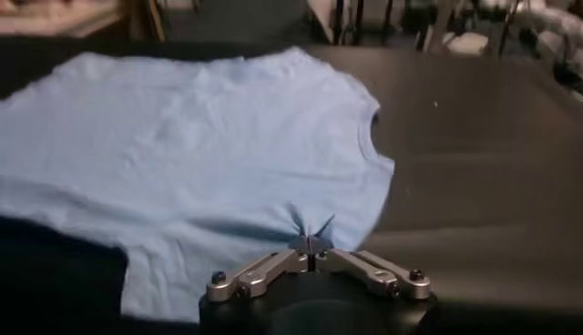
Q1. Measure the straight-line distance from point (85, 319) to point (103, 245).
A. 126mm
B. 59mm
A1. B

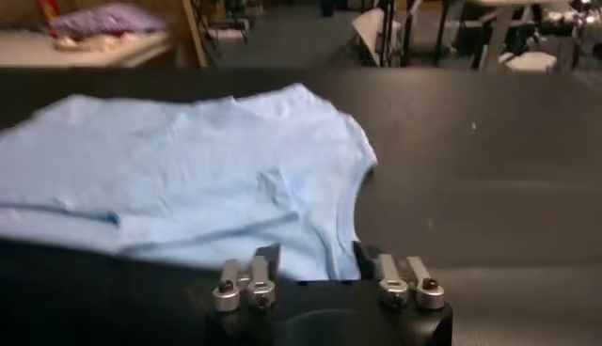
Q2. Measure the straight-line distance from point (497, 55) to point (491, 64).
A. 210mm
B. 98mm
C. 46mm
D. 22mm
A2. C

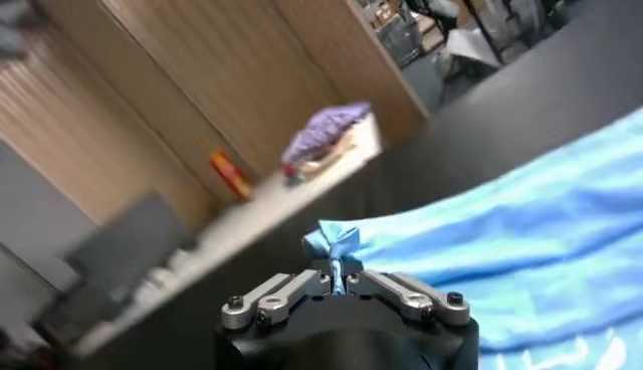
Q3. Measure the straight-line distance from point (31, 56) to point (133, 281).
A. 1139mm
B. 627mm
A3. A

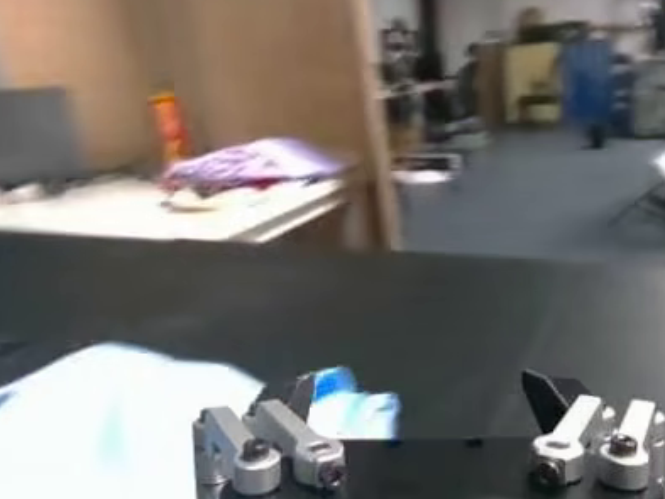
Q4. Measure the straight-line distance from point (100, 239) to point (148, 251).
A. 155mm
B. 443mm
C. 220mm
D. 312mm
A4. A

